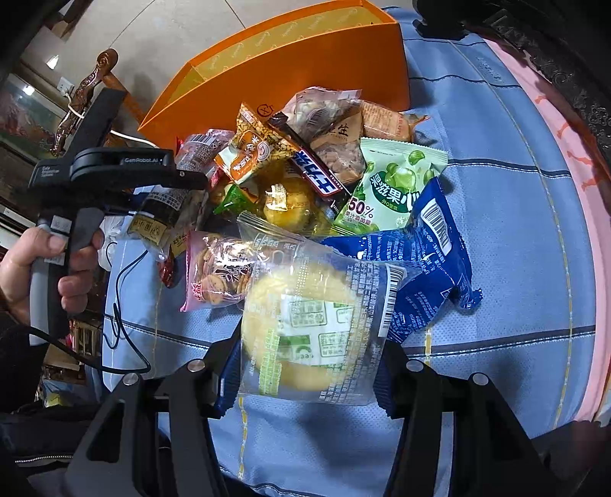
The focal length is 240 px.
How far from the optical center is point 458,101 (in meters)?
0.194

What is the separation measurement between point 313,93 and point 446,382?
0.233m

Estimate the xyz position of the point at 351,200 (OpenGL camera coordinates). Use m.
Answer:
(0.036, 0.047, -0.181)

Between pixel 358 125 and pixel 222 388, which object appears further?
pixel 358 125

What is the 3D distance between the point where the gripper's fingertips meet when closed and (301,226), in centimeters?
9.0

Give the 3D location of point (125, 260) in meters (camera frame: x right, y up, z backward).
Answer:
(-0.324, -0.001, -0.332)

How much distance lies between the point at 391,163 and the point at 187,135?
0.251m

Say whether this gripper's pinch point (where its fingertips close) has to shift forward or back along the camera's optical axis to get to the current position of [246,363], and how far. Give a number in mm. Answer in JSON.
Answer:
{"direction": "back", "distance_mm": 40}

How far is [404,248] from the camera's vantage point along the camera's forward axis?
0.419ft

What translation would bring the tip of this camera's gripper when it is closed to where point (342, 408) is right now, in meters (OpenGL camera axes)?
(0.028, -0.080, -0.029)

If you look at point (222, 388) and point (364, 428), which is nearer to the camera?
point (222, 388)

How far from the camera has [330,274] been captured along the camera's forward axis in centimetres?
9.1

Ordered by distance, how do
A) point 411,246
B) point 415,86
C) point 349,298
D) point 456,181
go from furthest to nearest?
point 415,86 → point 456,181 → point 411,246 → point 349,298

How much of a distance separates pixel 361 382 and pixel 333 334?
0.025 m

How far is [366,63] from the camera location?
0.161 m

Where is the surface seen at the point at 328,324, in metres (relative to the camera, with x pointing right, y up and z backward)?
(0.008, -0.025, -0.088)

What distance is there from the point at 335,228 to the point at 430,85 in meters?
0.246

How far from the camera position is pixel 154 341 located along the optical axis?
0.823ft

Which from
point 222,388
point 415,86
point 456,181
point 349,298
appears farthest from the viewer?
point 415,86

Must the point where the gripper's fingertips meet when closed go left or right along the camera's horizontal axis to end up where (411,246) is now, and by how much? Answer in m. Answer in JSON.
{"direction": "right", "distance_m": 0.059}

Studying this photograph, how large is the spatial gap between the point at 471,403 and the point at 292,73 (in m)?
0.270

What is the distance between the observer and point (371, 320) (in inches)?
3.44

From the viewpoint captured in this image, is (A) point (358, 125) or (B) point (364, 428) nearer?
(B) point (364, 428)

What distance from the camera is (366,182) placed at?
0.176 meters

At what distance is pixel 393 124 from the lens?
0.597 feet

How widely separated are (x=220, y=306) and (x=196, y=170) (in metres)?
0.132

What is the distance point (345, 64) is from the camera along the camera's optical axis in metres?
0.165
